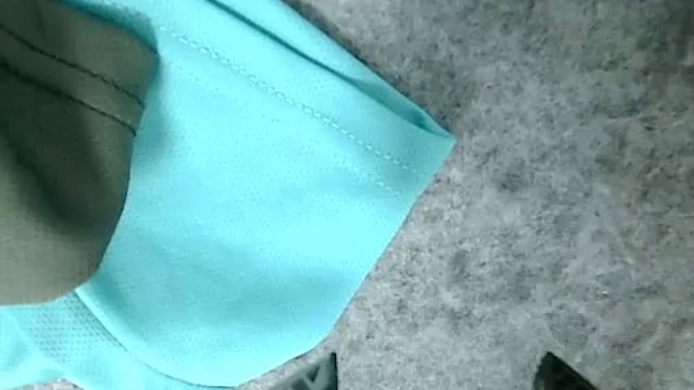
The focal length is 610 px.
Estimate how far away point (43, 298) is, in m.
0.127
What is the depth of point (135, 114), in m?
0.134
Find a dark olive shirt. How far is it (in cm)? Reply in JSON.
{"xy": [31, 149], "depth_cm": 12.0}
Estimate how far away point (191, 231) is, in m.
0.157
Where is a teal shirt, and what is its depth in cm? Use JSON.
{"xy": [235, 204], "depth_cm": 15.5}
